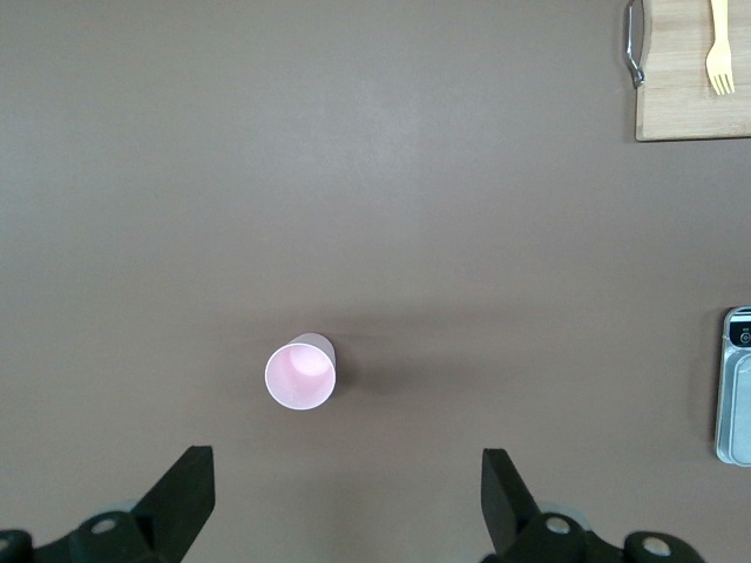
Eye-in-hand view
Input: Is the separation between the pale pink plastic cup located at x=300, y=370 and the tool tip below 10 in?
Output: No.
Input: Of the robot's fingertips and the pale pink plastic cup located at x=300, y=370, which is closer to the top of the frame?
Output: The pale pink plastic cup located at x=300, y=370.
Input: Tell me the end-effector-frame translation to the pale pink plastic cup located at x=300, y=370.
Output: Left 3.5 in, then down 3.1 in, then forward 15.9 in.
